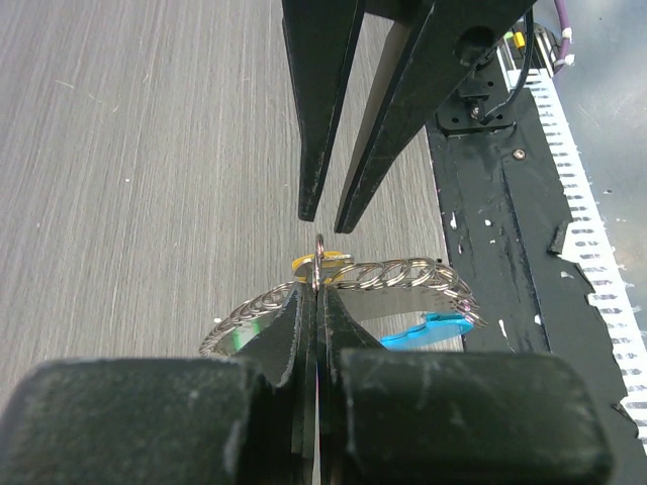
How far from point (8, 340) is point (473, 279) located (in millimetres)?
384

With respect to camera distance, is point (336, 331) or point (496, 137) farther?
point (496, 137)

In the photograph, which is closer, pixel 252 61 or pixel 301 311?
pixel 301 311

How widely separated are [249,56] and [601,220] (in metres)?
0.38

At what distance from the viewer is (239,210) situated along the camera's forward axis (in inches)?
14.00

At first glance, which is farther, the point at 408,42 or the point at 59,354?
the point at 59,354

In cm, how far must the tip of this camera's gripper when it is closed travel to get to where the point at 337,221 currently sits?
2.8

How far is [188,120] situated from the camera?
40.2 cm

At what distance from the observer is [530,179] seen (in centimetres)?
34.3

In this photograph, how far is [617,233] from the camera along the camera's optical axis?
319mm

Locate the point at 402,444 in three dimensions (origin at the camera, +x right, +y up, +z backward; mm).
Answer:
(6, -15, -30)

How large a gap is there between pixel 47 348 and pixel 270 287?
0.619 feet

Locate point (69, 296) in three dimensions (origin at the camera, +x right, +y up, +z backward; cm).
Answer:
(-21.8, -4.4, -33.7)

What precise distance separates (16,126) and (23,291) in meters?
0.19

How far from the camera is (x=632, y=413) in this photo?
0.880 ft

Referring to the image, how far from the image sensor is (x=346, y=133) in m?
0.38

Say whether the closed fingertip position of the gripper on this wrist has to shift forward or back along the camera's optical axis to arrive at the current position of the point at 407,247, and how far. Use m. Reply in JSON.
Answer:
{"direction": "forward", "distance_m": 0.180}

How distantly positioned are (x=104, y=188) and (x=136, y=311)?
13.3 centimetres

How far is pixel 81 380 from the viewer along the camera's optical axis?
1.30 inches

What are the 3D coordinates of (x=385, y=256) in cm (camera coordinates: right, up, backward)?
(5.1, -0.9, -32.8)

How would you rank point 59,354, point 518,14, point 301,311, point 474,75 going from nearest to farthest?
point 518,14
point 301,311
point 59,354
point 474,75

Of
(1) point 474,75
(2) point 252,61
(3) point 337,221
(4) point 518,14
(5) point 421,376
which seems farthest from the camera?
(2) point 252,61

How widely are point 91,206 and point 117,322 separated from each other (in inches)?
4.75

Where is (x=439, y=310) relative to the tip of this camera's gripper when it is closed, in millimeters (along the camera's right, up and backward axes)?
(54, -11, -26)

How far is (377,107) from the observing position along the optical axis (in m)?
0.12

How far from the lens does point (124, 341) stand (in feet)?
1.04

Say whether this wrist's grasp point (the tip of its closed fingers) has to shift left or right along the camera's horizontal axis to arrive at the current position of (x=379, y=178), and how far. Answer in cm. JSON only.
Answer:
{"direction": "right", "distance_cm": 2.1}
